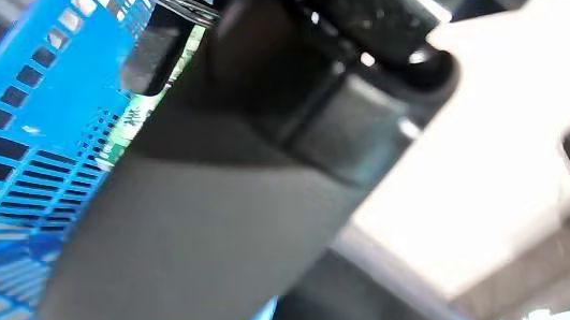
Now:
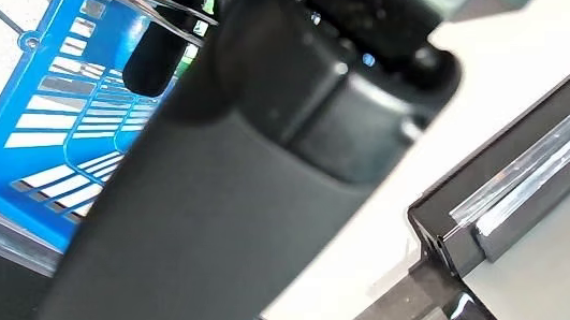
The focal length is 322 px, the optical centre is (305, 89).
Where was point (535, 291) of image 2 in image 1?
out of view
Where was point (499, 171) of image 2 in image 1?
out of view
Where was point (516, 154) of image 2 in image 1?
out of view
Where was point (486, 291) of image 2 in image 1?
out of view
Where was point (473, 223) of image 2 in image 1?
out of view
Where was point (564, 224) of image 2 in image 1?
out of view
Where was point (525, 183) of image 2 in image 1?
out of view
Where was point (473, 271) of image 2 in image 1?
out of view
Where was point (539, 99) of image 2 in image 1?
out of view
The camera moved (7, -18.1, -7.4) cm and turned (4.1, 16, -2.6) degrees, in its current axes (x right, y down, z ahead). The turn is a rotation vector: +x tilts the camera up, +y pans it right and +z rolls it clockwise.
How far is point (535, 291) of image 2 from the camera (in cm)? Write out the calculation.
Match in image 1: out of view, so can't triangulate
Estimated depth ≈ 101.4 cm
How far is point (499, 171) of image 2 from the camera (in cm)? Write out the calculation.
Match in image 1: out of view, so can't triangulate
Estimated depth ≈ 100.1 cm
